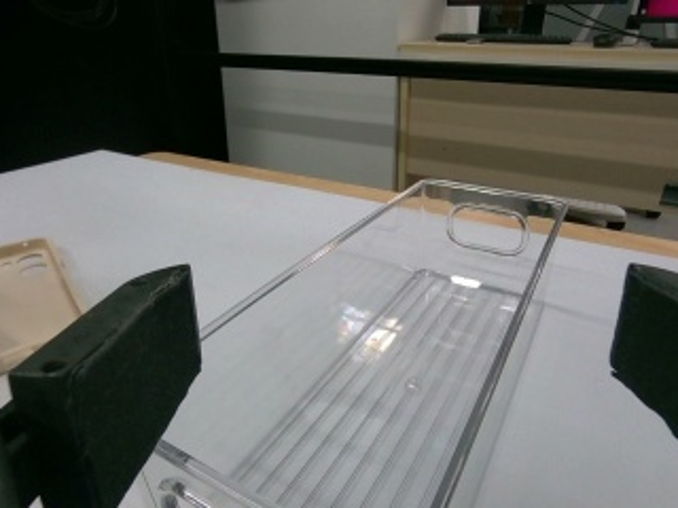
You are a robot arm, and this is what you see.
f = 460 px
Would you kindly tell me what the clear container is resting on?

A white tabletop

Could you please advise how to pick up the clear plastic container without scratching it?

Grip it gently by the rim

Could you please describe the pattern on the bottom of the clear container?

The bottom has straight, parallel ridges running along its length.

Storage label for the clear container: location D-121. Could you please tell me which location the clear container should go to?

The clear container should go to location D-121.

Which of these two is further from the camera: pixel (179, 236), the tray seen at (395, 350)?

Pixel (179, 236)

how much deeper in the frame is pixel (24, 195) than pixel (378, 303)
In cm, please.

Approximately 22.9 cm

